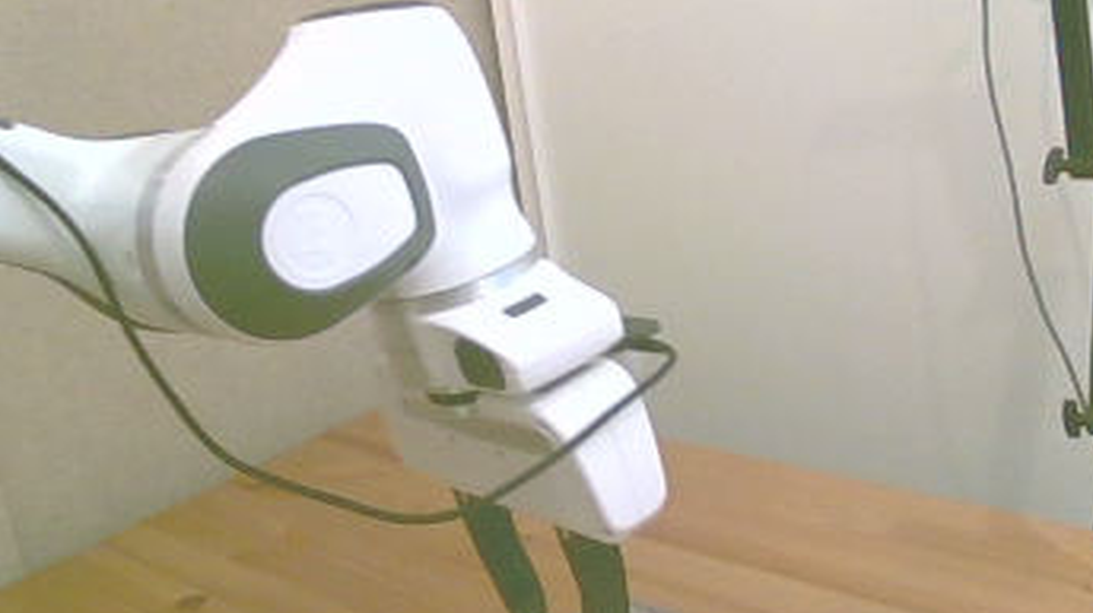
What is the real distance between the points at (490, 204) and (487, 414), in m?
0.107
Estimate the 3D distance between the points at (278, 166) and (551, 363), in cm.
14.3
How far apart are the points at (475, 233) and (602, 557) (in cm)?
17.6
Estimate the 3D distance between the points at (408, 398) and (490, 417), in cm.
8.3
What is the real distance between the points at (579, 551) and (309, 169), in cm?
23.4
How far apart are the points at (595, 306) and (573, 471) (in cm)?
7.5
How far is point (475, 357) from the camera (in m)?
0.565
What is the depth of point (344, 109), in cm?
53.7
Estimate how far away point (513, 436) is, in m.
0.601
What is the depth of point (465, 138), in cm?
56.8
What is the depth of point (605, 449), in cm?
55.3
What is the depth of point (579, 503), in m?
0.575
